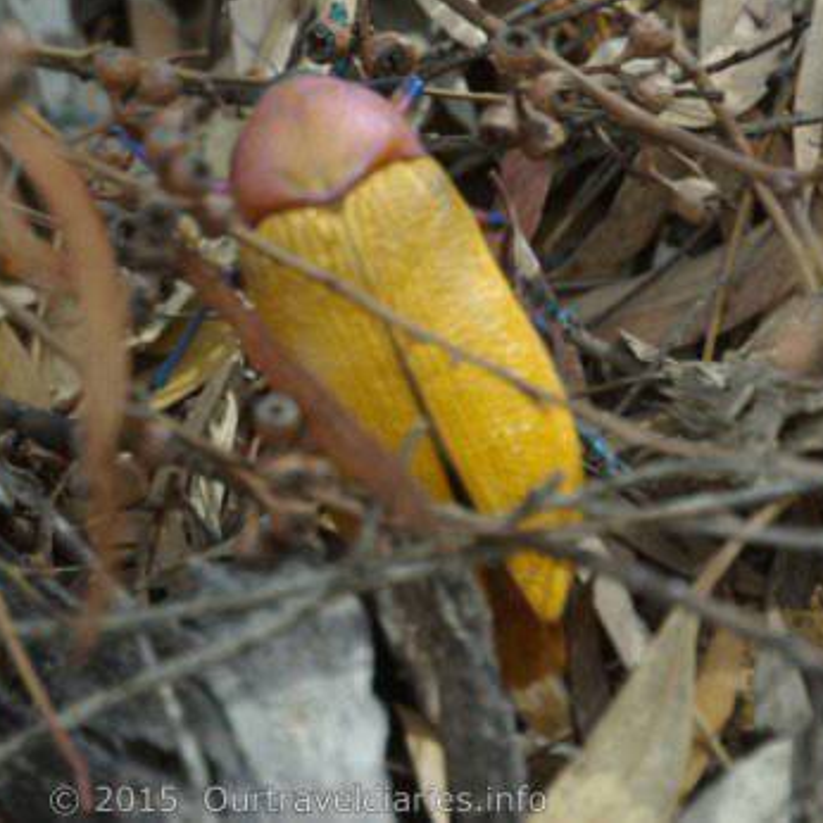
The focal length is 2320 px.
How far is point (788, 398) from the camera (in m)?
0.20
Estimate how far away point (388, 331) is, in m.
0.19
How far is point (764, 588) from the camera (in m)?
0.20
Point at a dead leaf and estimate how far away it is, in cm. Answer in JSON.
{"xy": [819, 55], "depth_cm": 23.3}
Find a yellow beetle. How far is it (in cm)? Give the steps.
Position in the image: (422, 277)
Endpoints: (269, 91), (564, 595)
Size in the image = √((564 - 269)² + (595 - 91)²) = 584 px
Real size ≈ 4.9 cm
Distance = focal length · real size / size in the image = 2320 · 4.9 / 584 = 19.5 cm
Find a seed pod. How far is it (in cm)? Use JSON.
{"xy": [1, 72], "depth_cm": 16.4}
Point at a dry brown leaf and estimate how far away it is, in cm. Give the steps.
Position in the image: (91, 300)
Endpoints: (24, 115), (105, 591)
Size in the image = √((105 - 24)² + (591 - 115)²) = 483 px
Real size ≈ 3.5 cm
Distance = focal length · real size / size in the image = 2320 · 3.5 / 483 = 16.8 cm
